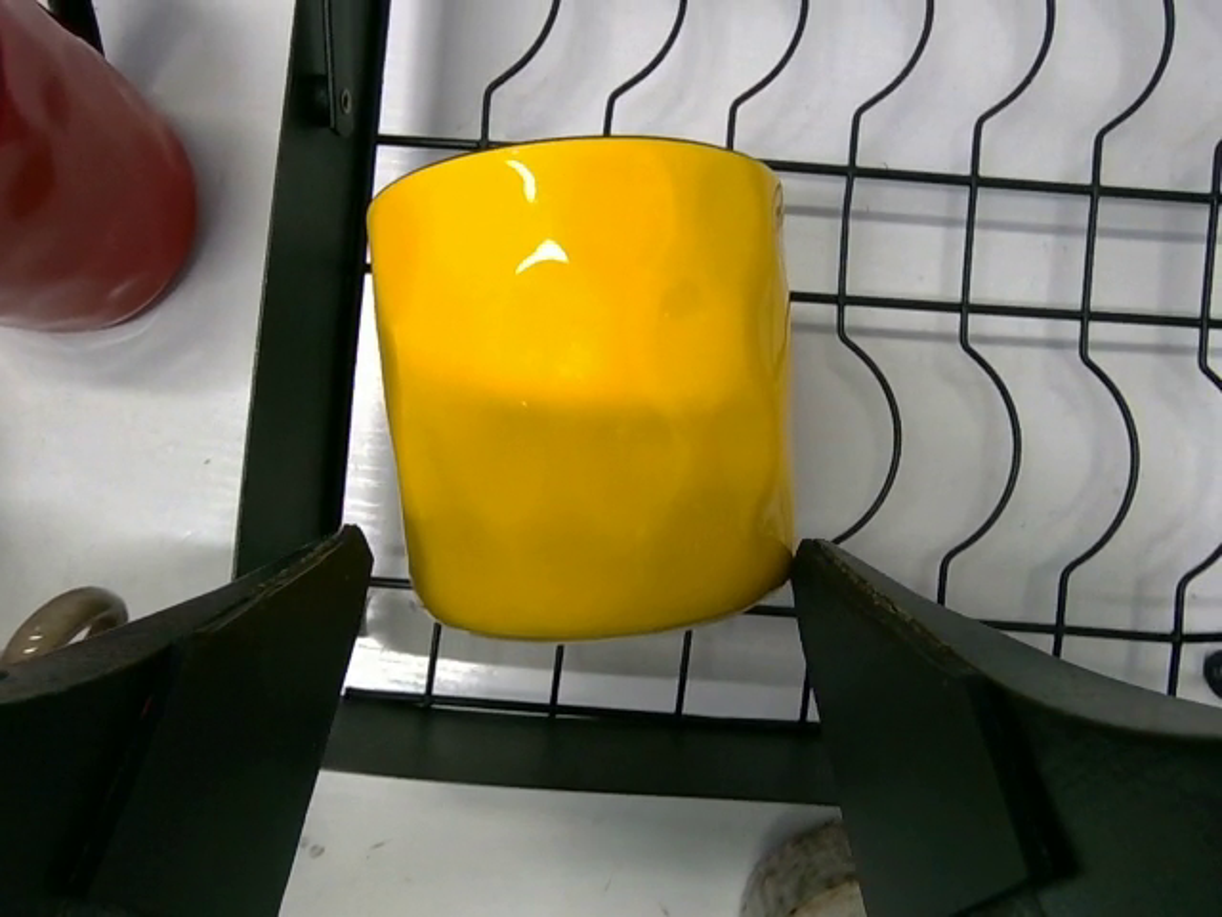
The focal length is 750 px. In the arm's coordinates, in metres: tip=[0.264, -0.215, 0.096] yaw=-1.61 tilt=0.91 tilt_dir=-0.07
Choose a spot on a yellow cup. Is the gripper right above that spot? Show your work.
Yellow cup: pixel (583, 300)
Where the gripper would land: (578, 552)
Gap right in the image: about 0.000 m
Gap up in the image: about 0.043 m
Image right, in the arm's axes = (cos(yaw), sin(yaw)) = (cos(-1.61), sin(-1.61)) = (-0.039, -0.999)
Image up, in the arm's axes = (-sin(yaw), cos(yaw)) = (0.999, -0.039)
Move = gap right * image right + gap up * image up = 0.000 * (-0.039, -0.999) + 0.043 * (0.999, -0.039) = (0.043, -0.002) m
New position = tip + move = (0.264, -0.215) + (0.043, -0.002) = (0.307, -0.217) m
Distance to move = sqrt(0.043^2 + (-0.002)^2) = 0.043 m
Lined up (within 0.02 m)? 0.043 >= 0.02, so no
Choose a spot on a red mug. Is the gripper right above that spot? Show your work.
Red mug: pixel (96, 172)
Where the gripper would land: (578, 552)
Gap right in the image: about -0.122 m
Gap up in the image: about 0.090 m
Image right, in the arm's axes = (cos(yaw), sin(yaw)) = (cos(-1.61), sin(-1.61)) = (-0.039, -0.999)
Image up, in the arm's axes = (-sin(yaw), cos(yaw)) = (0.999, -0.039)
Move = gap right * image right + gap up * image up = -0.122 * (-0.039, -0.999) + 0.090 * (0.999, -0.039) = (0.095, 0.118) m
New position = tip + move = (0.264, -0.215) + (0.095, 0.118) = (0.359, -0.097) m
Distance to move = sqrt(0.095^2 + 0.118^2) = 0.151 m
Lined up (within 0.02 m)? 0.151 >= 0.02, so no
